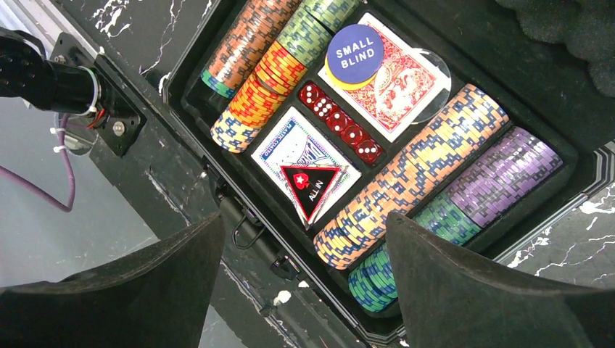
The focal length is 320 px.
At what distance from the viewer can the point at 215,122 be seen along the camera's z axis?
0.307 metres

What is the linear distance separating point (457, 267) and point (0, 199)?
74.9 centimetres

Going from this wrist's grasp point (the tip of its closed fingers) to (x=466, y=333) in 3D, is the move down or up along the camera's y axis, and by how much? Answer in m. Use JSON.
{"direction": "down", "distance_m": 0.017}

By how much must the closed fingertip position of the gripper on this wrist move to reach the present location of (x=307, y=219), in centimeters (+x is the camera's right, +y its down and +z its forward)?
(0.2, 1.9, 13.8)

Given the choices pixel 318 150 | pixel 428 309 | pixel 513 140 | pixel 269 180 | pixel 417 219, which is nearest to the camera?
pixel 428 309

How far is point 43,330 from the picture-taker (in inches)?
2.00

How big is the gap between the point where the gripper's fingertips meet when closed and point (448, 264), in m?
0.077

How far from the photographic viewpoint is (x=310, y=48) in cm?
26.7

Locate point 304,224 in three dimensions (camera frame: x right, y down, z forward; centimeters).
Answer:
(-0.3, 4.3, 28.9)

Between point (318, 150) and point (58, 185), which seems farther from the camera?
point (58, 185)

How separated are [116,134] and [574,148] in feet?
1.563

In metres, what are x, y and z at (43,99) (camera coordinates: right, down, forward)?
(-0.301, -0.088, 0.354)

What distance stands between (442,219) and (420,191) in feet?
0.084

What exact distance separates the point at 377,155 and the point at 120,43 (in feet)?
1.205

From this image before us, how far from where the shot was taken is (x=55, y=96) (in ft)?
1.193

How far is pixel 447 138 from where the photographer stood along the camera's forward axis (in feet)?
0.737

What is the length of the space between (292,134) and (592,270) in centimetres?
26.1

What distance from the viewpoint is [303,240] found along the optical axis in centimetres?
28.2

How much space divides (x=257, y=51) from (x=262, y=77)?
0.105ft

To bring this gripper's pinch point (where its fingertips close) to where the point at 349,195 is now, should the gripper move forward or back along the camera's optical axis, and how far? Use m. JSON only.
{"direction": "forward", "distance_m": 0.127}

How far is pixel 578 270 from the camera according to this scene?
0.785 ft

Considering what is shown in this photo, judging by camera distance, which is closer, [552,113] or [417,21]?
[552,113]

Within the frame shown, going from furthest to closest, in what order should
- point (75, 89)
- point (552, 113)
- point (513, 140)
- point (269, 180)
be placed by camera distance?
1. point (75, 89)
2. point (269, 180)
3. point (513, 140)
4. point (552, 113)

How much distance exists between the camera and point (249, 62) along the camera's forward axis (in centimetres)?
29.5

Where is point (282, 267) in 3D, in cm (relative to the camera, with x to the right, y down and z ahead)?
(-2.6, 9.2, 31.8)

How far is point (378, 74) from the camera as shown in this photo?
25.5cm

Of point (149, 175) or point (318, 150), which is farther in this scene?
point (149, 175)
